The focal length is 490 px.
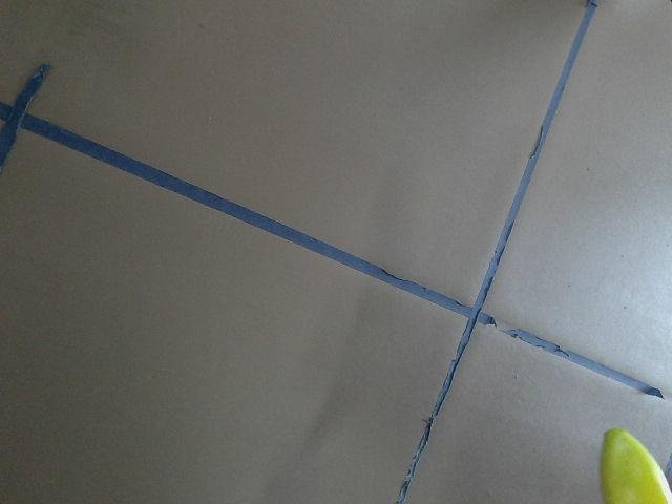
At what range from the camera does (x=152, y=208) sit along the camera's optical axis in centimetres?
34.4

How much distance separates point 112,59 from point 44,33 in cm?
4.1

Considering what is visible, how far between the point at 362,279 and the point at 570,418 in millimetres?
313

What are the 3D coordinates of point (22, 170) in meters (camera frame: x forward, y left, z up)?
(0.310, 0.200, 0.054)

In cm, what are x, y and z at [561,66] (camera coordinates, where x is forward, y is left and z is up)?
(48.0, -22.1, 18.5)

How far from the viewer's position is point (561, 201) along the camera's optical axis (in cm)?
50.0

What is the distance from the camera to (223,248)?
0.367 metres

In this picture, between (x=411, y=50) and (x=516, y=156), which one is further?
(x=516, y=156)

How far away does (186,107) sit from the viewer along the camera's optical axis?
34.5cm

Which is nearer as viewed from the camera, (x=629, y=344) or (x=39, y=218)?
(x=39, y=218)

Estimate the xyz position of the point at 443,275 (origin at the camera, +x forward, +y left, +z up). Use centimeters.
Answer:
(45.1, -9.9, -1.9)

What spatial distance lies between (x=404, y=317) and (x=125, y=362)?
0.231 m

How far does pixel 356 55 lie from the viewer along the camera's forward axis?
1.287ft

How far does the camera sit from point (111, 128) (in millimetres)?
328

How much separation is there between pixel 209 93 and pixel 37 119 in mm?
111

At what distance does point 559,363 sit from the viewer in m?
0.525

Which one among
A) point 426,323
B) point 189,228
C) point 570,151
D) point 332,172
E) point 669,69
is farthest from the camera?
point 669,69

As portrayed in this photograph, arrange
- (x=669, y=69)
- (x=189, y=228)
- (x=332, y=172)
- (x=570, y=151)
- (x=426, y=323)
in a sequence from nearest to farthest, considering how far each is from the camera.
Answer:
(x=189, y=228) → (x=332, y=172) → (x=426, y=323) → (x=570, y=151) → (x=669, y=69)

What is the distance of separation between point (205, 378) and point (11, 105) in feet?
0.738

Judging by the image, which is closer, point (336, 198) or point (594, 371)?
point (336, 198)

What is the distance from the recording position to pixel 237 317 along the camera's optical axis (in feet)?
1.238

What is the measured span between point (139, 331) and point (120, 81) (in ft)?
0.566

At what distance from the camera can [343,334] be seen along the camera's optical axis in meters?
0.416
